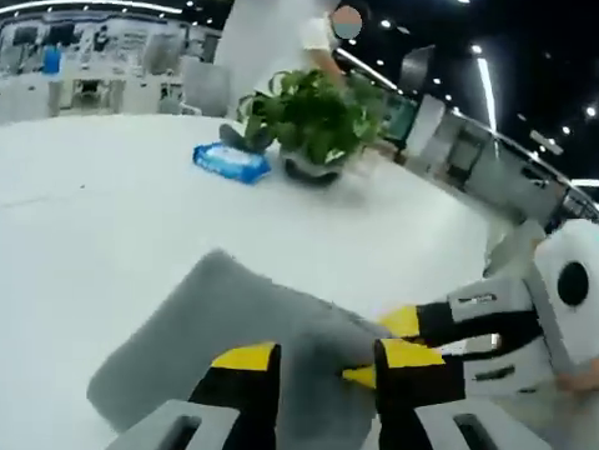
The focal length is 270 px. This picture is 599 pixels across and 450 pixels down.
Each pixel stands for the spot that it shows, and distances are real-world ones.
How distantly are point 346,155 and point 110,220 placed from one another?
1.785 feet

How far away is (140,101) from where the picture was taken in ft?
6.77

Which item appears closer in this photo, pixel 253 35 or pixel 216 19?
pixel 253 35

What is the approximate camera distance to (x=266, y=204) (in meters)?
0.52

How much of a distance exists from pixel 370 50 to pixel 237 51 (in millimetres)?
2954

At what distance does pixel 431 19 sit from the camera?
3179 millimetres

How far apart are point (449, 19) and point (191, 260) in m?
5.14

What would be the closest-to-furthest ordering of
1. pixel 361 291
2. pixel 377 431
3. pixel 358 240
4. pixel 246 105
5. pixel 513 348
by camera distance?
pixel 513 348 < pixel 377 431 < pixel 361 291 < pixel 358 240 < pixel 246 105

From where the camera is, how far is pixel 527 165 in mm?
4233

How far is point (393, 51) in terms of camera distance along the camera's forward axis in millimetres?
4320

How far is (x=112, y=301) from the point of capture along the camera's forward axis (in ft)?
0.71

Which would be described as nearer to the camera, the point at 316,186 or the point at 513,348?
the point at 513,348

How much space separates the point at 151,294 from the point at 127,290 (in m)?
0.03

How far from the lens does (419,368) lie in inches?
3.04

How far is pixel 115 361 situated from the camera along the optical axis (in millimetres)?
159

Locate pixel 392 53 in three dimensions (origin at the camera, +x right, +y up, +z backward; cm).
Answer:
(181.3, 353.5, -434.6)

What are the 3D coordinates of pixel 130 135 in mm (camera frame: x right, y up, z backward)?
(-491, 256, -619)
